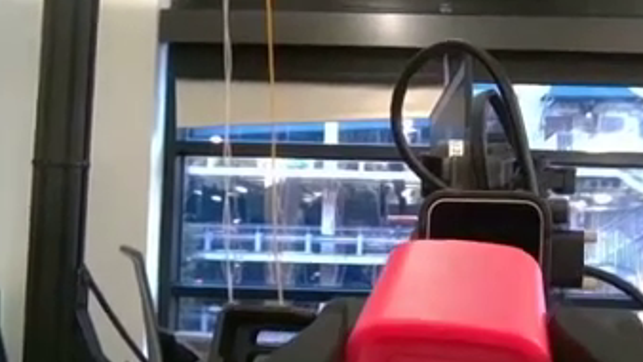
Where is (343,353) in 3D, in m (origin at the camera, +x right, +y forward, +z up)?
(0.003, 0.091, -0.026)

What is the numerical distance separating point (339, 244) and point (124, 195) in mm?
1148

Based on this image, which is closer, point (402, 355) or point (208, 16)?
point (402, 355)

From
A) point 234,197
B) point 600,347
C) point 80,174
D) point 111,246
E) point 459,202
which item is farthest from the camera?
point 234,197

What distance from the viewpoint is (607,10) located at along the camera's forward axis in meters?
3.220

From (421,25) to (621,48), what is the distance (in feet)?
3.550

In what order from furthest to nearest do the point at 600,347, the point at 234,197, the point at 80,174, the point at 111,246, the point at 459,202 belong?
the point at 234,197
the point at 111,246
the point at 80,174
the point at 459,202
the point at 600,347

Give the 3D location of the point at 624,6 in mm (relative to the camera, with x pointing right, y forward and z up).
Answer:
(1629, 3206, 939)

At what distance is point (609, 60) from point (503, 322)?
11.908 ft

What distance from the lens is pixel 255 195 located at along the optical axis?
3.504 meters

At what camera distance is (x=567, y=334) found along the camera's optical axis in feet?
0.291

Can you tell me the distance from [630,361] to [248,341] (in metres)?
0.163

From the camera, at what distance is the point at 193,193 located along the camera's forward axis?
356.9 centimetres

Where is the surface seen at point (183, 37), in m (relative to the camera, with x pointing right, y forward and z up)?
(-0.747, 3.603, 0.788)

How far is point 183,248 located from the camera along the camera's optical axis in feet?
11.638

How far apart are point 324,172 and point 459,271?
10.974 ft

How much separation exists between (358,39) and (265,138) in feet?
2.455

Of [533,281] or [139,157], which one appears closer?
[533,281]

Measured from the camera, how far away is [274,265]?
11.292ft

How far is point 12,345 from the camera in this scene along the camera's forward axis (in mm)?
3175

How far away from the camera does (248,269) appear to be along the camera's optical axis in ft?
11.372

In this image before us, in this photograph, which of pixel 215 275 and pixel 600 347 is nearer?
pixel 600 347

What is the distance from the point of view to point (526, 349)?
3.23 inches
